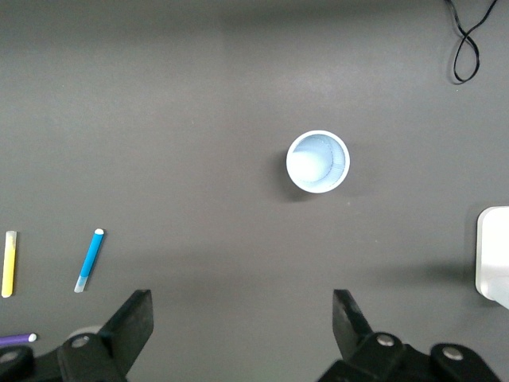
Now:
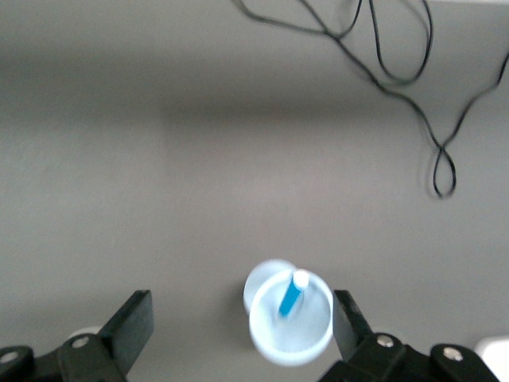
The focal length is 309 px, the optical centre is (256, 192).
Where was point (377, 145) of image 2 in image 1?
[402, 37]
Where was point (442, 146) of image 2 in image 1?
[467, 33]
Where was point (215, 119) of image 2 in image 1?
[261, 25]
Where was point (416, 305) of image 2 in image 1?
[428, 174]
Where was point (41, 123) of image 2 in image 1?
[138, 38]
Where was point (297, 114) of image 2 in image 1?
[330, 14]
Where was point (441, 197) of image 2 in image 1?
[461, 82]
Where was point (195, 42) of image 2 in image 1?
out of view
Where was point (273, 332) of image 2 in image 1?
[306, 182]
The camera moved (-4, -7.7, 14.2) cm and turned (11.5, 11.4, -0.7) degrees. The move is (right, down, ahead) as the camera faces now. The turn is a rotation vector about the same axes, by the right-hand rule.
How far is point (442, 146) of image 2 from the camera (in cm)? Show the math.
Same point in image 1: (467, 33)
Lens distortion: small
Without the rotation = (467, 33) rotated by (-11.5, -11.4, 0.7) degrees = (377, 118)
Disparity in x = 377 - 442 = -65 px
Pixels from centre = 377 - 256 = 121 px
Depth = (focal length * move right - pixels from centre * move ahead) / disparity = (309 * (-4) - 121 * 14.2) / (-65) = (-1236 - 1718.2) / (-65) = -2954.2 / (-65) = 45.4 cm
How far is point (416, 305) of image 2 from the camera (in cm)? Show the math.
Same point in image 1: (428, 174)
Lens distortion: small
Without the rotation = (428, 174) rotated by (-11.5, -11.4, 0.7) degrees = (355, 237)
Disparity in y = 237 - 305 = -68 px
Pixels from centre = 237 - 192 = 45 px
Depth = (focal length * move down - pixels from centre * move ahead) / disparity = (309 * (-7.7) - 45 * 14.2) / (-68) = (-2379.3 - 639) / (-68) = -3018.3 / (-68) = 44.4 cm
